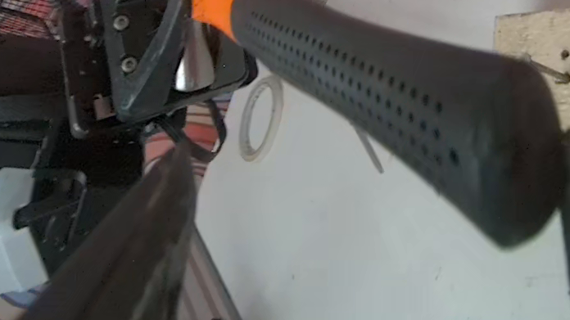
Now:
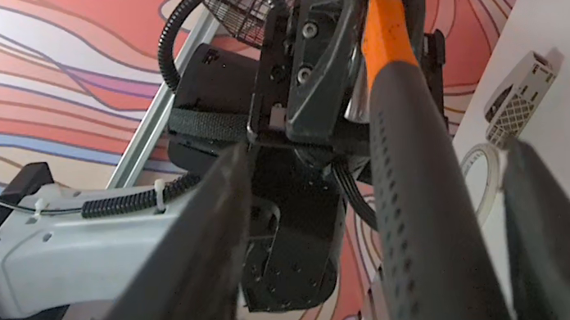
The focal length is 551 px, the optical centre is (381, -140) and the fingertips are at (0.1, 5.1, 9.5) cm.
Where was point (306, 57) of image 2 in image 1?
[128, 49]
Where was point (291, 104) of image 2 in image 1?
[117, 92]
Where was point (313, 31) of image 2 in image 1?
[126, 22]
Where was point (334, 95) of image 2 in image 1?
[167, 71]
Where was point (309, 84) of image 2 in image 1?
[138, 72]
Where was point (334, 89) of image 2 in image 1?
[167, 67]
